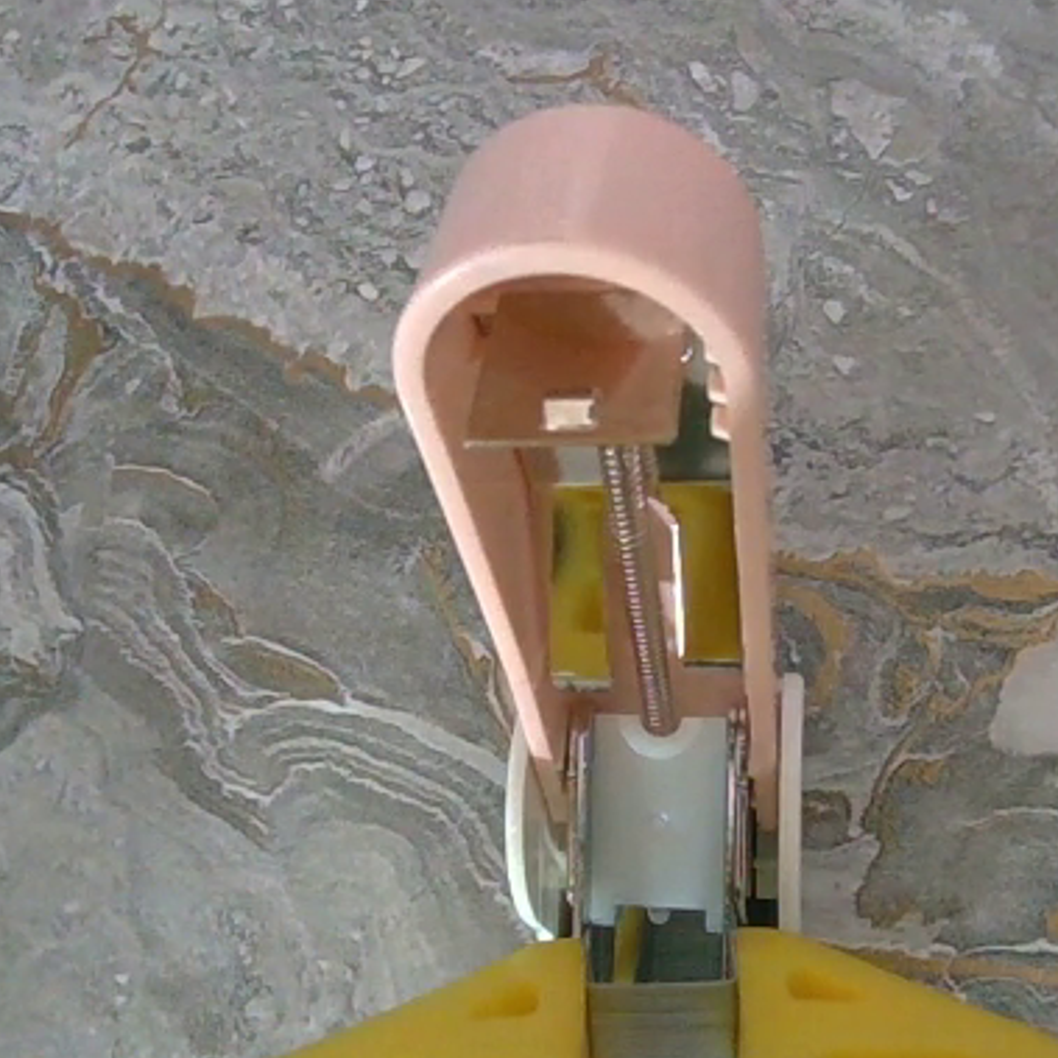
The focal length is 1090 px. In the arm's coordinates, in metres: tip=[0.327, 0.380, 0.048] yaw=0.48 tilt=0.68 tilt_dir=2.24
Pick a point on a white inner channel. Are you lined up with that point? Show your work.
White inner channel: pixel (662, 833)
Where the gripper would land if lowered straight down: (669, 988)
Error right in the image ≈ -0.001 m
Error up in the image ≈ 0.014 m
Image right, in the arm's axes = (cos(yaw), sin(yaw)) = (cos(0.48), sin(0.48)) = (0.887, 0.462)
Image up, in the arm's axes = (-sin(yaw), cos(yaw)) = (-0.462, 0.887)
Move = error right * image right + error up * image up = -0.001 * (0.887, 0.462) + 0.014 * (-0.462, 0.887) = (-0.007, 0.012) m
Target = tip + move = (0.327, 0.380) + (-0.007, 0.012) = (0.320, 0.392) m
Length of the move = sqrt((-0.007)^2 + 0.012^2) = 0.014 m
Lined up (within 0.02 m)? 0.014 < 0.02, so yes
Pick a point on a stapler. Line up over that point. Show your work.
Stapler: pixel (582, 247)
Where the gripper would land if lowered straight down: (669, 988)
Error right in the image ≈ 0.004 m
Error up in the image ≈ 0.044 m
Image right, in the arm's axes = (cos(yaw), sin(yaw)) = (cos(0.48), sin(0.48)) = (0.887, 0.462)
Image up, in the arm's axes = (-sin(yaw), cos(yaw)) = (-0.462, 0.887)
Move = error right * image right + error up * image up = 0.004 * (0.887, 0.462) + 0.044 * (-0.462, 0.887) = (-0.017, 0.041) m
Target = tip + move = (0.327, 0.380) + (-0.017, 0.041) = (0.310, 0.421) m
Length of the move = sqrt((-0.017)^2 + 0.041^2) = 0.044 m
Already lined up (within 0.02 m)? 0.044 >= 0.02, so no
